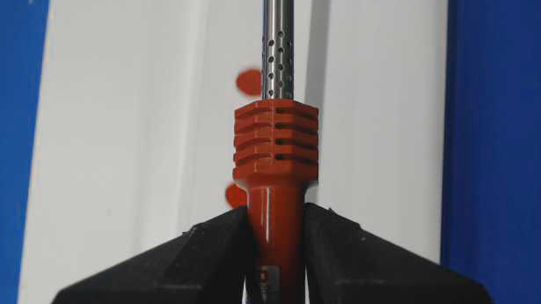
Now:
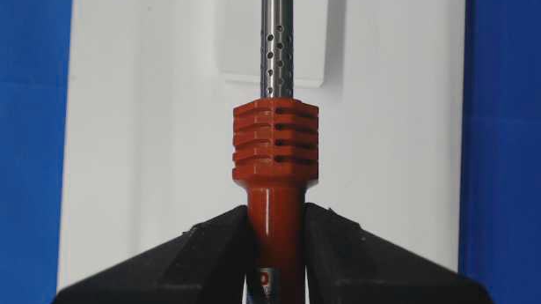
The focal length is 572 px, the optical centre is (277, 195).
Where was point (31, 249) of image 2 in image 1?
out of view
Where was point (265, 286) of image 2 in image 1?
moved
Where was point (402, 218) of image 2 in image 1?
out of view
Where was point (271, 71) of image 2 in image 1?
moved
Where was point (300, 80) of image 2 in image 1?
hidden
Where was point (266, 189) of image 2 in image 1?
moved
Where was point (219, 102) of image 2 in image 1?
out of view
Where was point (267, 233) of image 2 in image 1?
moved
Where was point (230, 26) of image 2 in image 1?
hidden
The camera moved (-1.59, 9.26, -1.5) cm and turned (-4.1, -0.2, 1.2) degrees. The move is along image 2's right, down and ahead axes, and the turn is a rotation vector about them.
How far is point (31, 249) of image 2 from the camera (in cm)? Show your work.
Match in image 1: out of view, so can't triangulate
Depth: about 31.1 cm
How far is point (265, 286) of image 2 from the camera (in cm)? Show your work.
Match in image 1: it moved, so can't triangulate
Depth: about 14.9 cm
